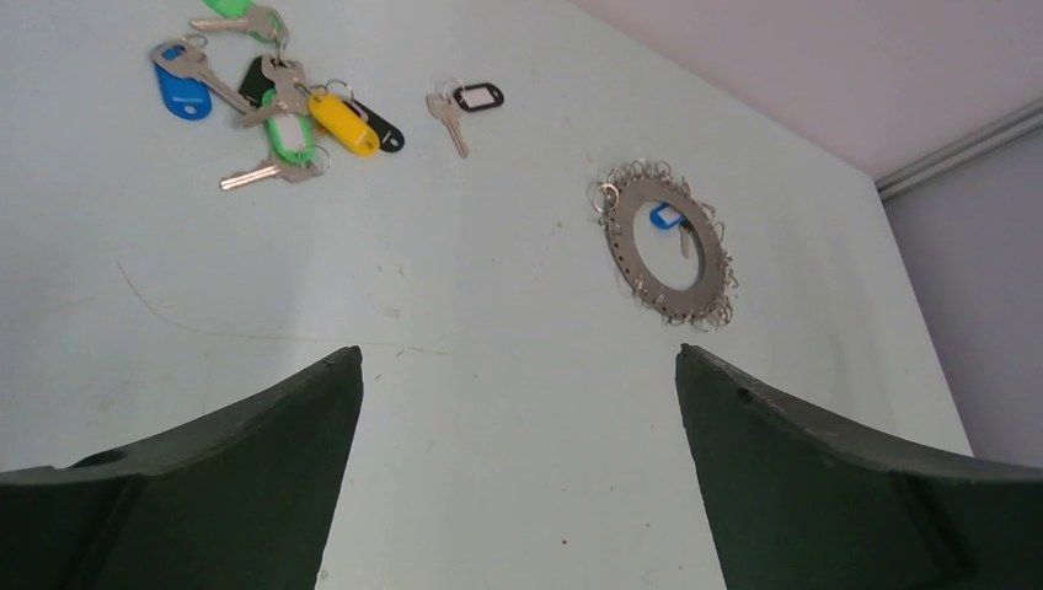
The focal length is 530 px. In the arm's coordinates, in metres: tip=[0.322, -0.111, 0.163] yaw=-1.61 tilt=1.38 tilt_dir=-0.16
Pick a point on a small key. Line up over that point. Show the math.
Small key: at (443, 110)
Spot straight below the gripper: (361, 453)
Offset right in the image ≈ 0.023 m
Offset up in the image ≈ 0.243 m
Image right, in the arm's axes = (cos(yaw), sin(yaw)) = (cos(-1.61), sin(-1.61)) = (-0.039, -0.999)
Image up, in the arm's axes = (-sin(yaw), cos(yaw)) = (0.999, -0.039)
Move = offset right * image right + offset up * image up = 0.023 * (-0.039, -0.999) + 0.243 * (0.999, -0.039) = (0.242, -0.032) m
New position = tip + move = (0.322, -0.111) + (0.242, -0.032) = (0.564, -0.143) m
Length of the move = sqrt(0.242^2 + (-0.032)^2) = 0.244 m
Lined up before moving (within 0.02 m)? 0.244 >= 0.02, so no
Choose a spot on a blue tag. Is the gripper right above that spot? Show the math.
Blue tag: at (186, 92)
Spot straight below the gripper: (361, 453)
Offset right in the image ≈ -0.122 m
Offset up in the image ≈ 0.175 m
Image right, in the arm's axes = (cos(yaw), sin(yaw)) = (cos(-1.61), sin(-1.61)) = (-0.039, -0.999)
Image up, in the arm's axes = (-sin(yaw), cos(yaw)) = (0.999, -0.039)
Move = offset right * image right + offset up * image up = -0.122 * (-0.039, -0.999) + 0.175 * (0.999, -0.039) = (0.180, 0.115) m
New position = tip + move = (0.322, -0.111) + (0.180, 0.115) = (0.502, 0.004) m
Length of the move = sqrt(0.180^2 + 0.115^2) = 0.214 m
Lined up (within 0.02 m)? 0.214 >= 0.02, so no
